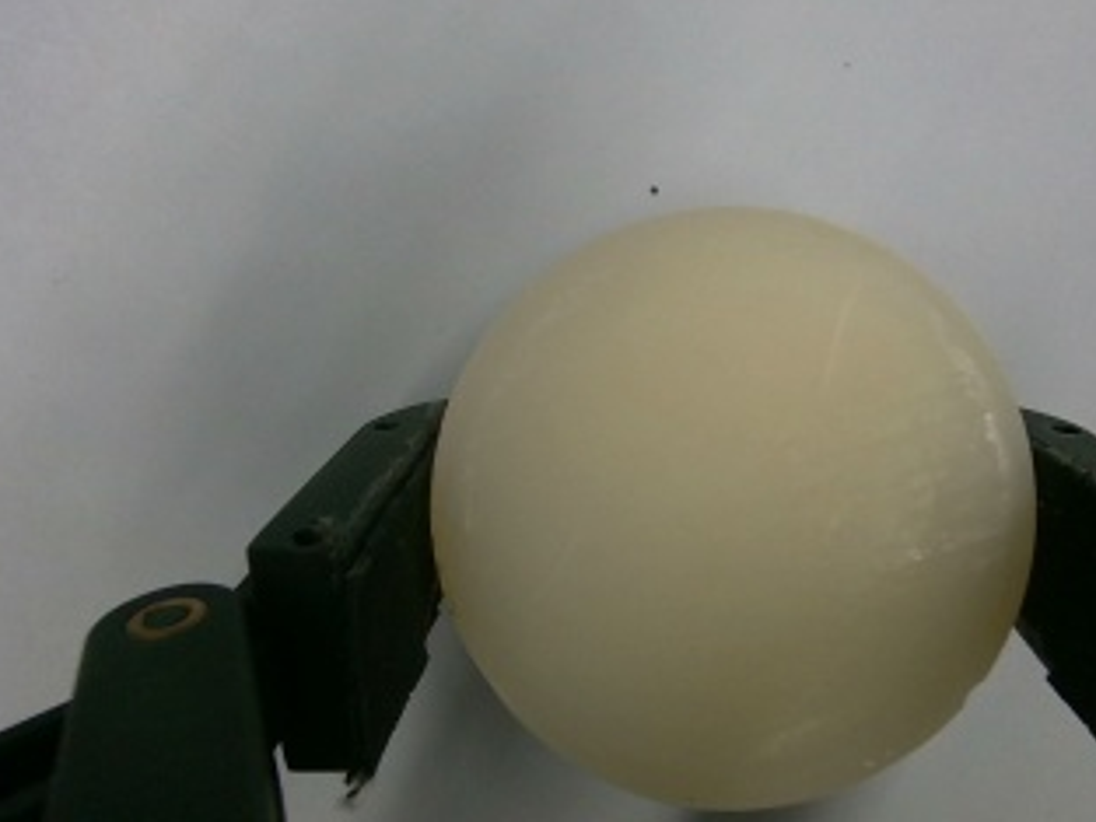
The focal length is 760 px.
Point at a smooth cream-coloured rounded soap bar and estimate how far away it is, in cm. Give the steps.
Location: (733, 498)
Endpoints: (435, 508), (1031, 508)
Span in the image = 1031 − 435 = 596 px
Actual span ≈ 6.1 cm
Depth = focal length × actual span / span in the image = 760 × 6.1 / 596 = 7.8 cm
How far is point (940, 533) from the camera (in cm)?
7.4
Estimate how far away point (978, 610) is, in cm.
7.5
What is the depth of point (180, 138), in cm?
11.6
